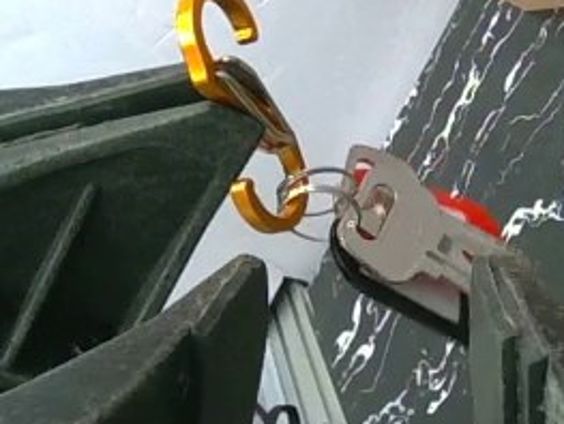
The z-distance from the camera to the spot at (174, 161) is 17.0 cm.
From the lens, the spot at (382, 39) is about 74.9 cm away.
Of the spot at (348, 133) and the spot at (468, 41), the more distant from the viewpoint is the spot at (348, 133).
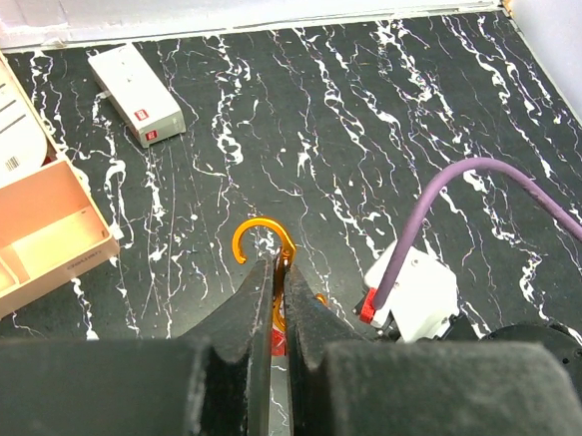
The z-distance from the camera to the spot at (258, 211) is 43.2 cm.
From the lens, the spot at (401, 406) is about 3.0 cm away.
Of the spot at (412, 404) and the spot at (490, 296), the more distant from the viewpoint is the spot at (490, 296).
